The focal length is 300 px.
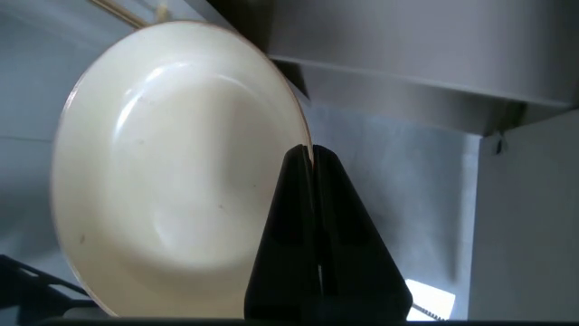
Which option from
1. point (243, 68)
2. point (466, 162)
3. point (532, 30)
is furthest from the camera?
point (466, 162)

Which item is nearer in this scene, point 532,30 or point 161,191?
point 161,191

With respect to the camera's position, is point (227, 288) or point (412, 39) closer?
point (227, 288)

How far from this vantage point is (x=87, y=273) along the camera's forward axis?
0.16 m

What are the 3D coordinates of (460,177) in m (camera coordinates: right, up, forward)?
(0.403, -0.034, 0.698)

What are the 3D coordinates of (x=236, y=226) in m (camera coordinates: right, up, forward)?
(-0.031, -0.038, 0.177)

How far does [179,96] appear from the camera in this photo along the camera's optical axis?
179mm

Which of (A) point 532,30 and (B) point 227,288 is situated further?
(A) point 532,30

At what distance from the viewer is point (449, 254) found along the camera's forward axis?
28.24 inches

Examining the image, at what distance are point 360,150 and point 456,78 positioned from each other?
0.44m

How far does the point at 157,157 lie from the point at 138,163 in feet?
0.05

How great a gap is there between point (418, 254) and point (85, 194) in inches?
29.44

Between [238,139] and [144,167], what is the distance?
67 mm

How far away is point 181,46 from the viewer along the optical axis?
0.16 meters

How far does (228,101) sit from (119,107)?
0.07 metres

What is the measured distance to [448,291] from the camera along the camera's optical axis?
0.72 m

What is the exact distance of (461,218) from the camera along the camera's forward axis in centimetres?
70.4

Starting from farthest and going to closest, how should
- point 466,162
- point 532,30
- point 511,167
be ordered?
point 466,162 > point 511,167 > point 532,30

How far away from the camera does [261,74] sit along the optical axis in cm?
15.5

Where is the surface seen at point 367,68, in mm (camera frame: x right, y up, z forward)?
(100, 120, 374)

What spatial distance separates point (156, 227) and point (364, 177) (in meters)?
0.66

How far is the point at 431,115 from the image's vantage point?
57.9 centimetres

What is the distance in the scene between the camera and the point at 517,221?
416 millimetres
